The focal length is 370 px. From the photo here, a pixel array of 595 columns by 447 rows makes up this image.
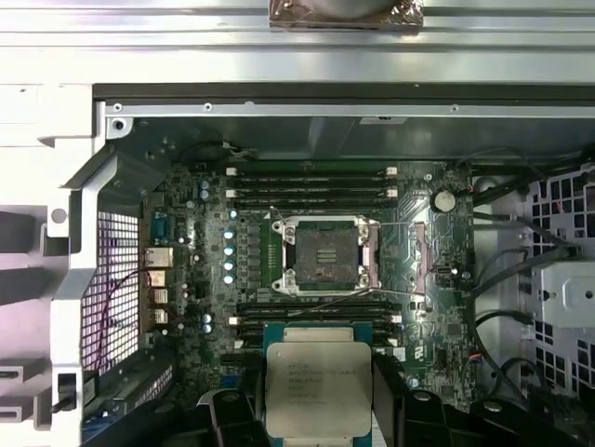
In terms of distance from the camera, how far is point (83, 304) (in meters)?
0.201

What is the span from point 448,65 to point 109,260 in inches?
14.60

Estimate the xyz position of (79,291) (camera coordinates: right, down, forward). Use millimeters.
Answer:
(-119, 34, 201)

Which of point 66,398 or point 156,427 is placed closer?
point 156,427

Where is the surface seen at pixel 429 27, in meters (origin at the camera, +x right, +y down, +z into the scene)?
(0.141, -0.211, 0.383)

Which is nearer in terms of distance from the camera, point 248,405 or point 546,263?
point 248,405

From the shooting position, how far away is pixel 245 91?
203mm

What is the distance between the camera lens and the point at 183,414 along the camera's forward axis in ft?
0.344

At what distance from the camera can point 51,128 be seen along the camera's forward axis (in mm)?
202

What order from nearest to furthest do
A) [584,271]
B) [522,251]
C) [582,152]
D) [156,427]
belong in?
1. [156,427]
2. [584,271]
3. [582,152]
4. [522,251]

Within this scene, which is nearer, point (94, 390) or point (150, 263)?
point (94, 390)

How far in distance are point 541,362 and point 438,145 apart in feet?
0.769

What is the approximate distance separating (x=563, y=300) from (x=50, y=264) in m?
0.450

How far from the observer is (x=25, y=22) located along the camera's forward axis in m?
0.375

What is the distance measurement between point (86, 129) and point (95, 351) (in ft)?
0.433

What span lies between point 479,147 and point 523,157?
2.57 inches

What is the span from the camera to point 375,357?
148mm

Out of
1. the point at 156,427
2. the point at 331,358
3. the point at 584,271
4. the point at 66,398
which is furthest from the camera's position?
the point at 584,271

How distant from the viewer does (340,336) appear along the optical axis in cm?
15.4

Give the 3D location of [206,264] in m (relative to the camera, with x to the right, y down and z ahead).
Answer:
(-0.084, 0.034, 0.349)

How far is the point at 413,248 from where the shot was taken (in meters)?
0.354

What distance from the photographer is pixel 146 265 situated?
31.9cm

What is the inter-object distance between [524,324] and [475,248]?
3.55 inches
